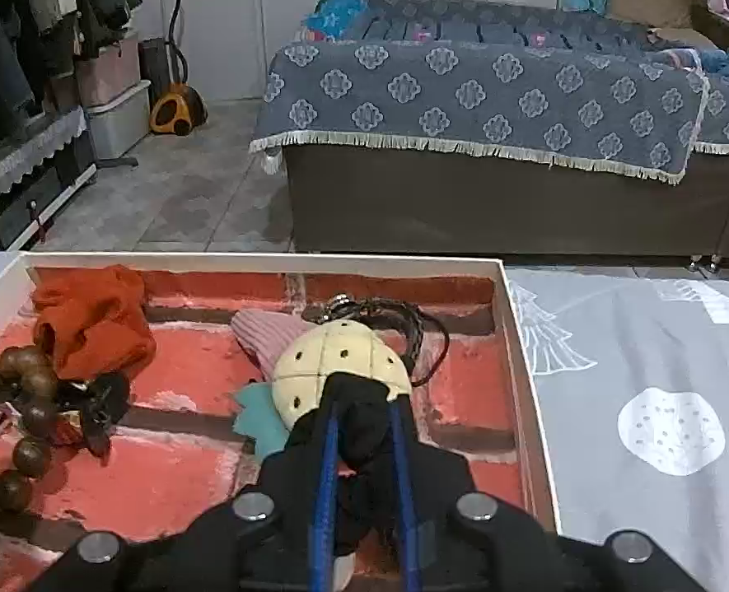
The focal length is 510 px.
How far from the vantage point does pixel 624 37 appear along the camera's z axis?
2.45 m

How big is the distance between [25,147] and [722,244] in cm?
279.6

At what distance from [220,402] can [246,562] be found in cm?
19.0

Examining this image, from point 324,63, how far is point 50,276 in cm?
109.6

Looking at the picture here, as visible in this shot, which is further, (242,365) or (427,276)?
(427,276)

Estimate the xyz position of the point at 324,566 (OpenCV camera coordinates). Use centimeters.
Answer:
(-0.6, 3.9, 6.6)

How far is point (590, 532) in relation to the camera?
7.12 inches

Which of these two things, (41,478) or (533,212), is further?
(533,212)

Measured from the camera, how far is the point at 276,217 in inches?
76.69

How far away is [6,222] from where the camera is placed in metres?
1.66

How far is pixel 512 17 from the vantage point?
259.0cm

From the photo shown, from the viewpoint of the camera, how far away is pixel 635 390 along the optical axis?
0.789ft

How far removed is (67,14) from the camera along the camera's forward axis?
1583 mm

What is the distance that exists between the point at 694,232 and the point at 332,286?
1705 mm

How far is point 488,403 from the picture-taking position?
0.24 m

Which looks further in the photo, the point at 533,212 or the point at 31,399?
the point at 533,212

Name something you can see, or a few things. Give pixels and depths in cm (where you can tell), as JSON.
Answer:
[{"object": "bed", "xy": [484, 108], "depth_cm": 128.9}, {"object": "orange scrunchie", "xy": [93, 322], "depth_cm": 24.9}, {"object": "black beaded hair tie", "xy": [361, 437]}, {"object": "wooden bead bracelet", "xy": [19, 396]}, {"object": "cream plush hair clip", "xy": [316, 358], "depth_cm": 21.6}]

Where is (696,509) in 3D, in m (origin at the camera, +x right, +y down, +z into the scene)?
(0.149, 0.097, 0.178)
